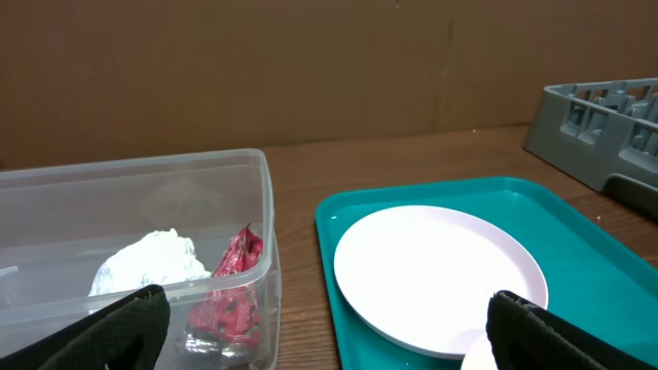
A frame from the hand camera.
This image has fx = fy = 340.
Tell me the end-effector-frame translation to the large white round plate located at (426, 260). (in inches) Using the gripper's own axes, the move from the fingertips to the large white round plate located at (426, 260) is 3.8 in to the right, 5.6 in down and 7.8 in forward.
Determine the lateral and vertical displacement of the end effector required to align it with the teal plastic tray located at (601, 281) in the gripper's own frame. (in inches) Aligning the claw with the teal plastic tray located at (601, 281) in gripper coordinates takes 10.1 in to the right and 5.7 in down.
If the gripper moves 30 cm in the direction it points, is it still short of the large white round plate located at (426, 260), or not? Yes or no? no
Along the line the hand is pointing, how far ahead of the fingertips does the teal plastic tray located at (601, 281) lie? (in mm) The teal plastic tray located at (601, 281) lies ahead of the gripper tips, along the gripper axis, by 170 mm.
